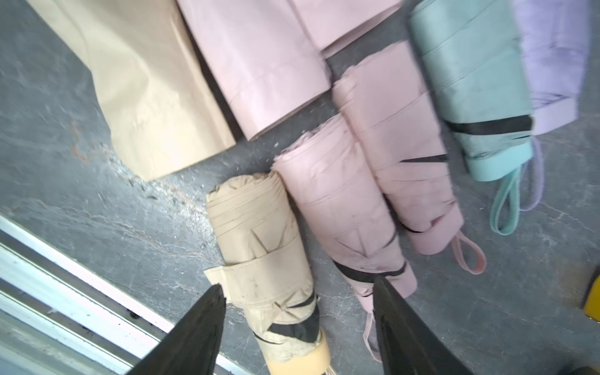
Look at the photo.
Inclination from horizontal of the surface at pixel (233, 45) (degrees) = 28
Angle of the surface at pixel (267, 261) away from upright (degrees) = 82
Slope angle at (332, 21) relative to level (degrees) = 18
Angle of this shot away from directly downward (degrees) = 13
